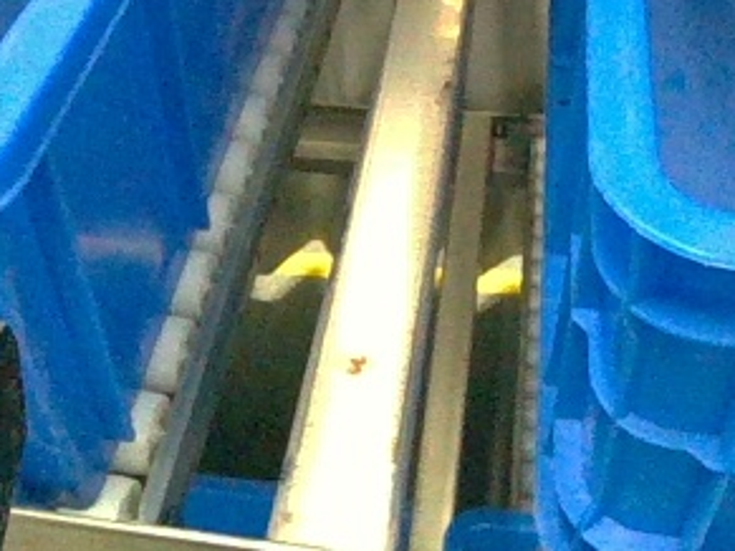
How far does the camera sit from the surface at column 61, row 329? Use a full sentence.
Relative to the camera, the surface at column 61, row 329 sits at a depth of 30.9 cm.
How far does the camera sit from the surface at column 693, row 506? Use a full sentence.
Relative to the camera, the surface at column 693, row 506 sits at a depth of 29.7 cm.
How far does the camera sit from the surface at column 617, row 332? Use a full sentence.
Relative to the camera, the surface at column 617, row 332 sits at a depth of 25.2 cm.
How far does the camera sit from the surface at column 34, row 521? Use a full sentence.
Relative to the camera, the surface at column 34, row 521 sits at a depth of 32.9 cm.
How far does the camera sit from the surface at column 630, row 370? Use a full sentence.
Relative to the camera, the surface at column 630, row 370 sits at a depth of 25.1 cm.
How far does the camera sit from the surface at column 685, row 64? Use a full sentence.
Relative to the camera, the surface at column 685, row 64 sits at a depth of 53.4 cm.
